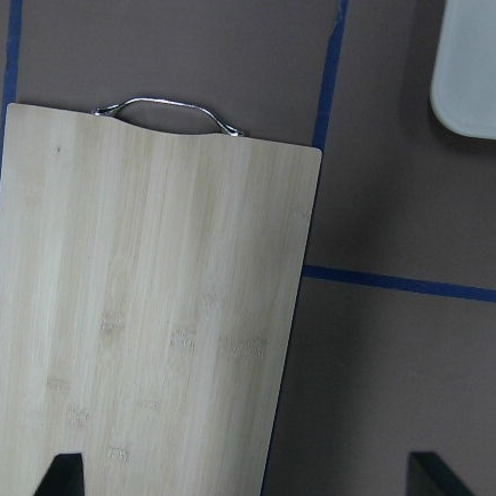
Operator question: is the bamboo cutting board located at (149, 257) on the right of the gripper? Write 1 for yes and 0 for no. 0
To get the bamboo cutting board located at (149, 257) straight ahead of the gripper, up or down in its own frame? up
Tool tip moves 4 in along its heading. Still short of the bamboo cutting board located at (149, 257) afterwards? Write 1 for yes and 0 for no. 1
